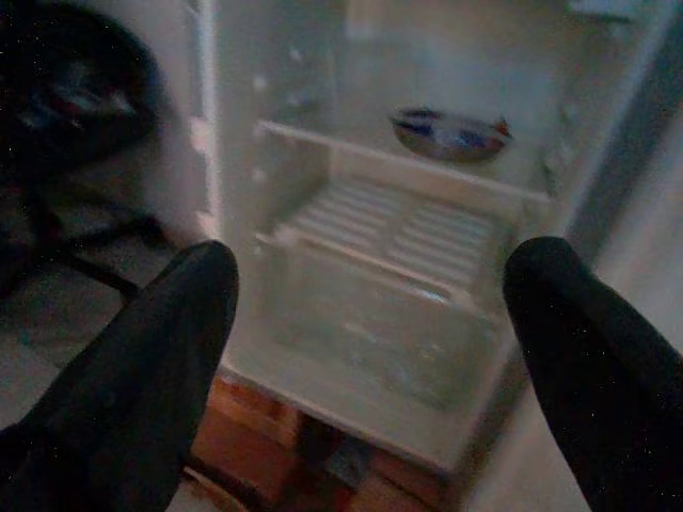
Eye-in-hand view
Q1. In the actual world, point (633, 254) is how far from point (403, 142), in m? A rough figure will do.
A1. 0.25 m.

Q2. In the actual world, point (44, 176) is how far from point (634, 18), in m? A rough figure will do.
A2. 0.94 m.

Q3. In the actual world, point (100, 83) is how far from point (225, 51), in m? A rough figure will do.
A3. 0.64 m.

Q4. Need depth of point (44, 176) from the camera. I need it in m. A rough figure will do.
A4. 0.83 m.

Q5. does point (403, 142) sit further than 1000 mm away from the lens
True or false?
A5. False.

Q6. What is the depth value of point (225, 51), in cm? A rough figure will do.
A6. 43 cm.

